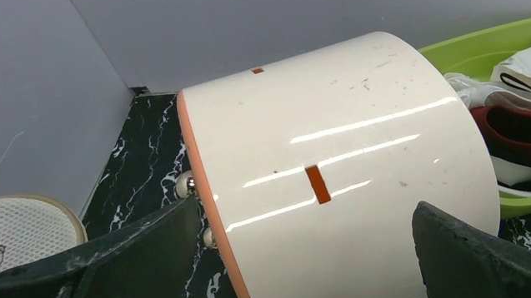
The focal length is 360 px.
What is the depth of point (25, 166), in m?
0.452
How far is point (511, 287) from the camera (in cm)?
7.5
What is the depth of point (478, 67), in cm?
55.9
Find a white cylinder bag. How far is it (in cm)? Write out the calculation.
Position in the image: (328, 171)
Endpoints: (215, 240), (470, 113)
Size in the image = √((470 - 215)² + (240 - 113)²) = 285 px
Real size ≈ 16.7 cm
Distance from the camera = focal length × real size / size in the image = 360 × 16.7 / 285 = 21.1 cm
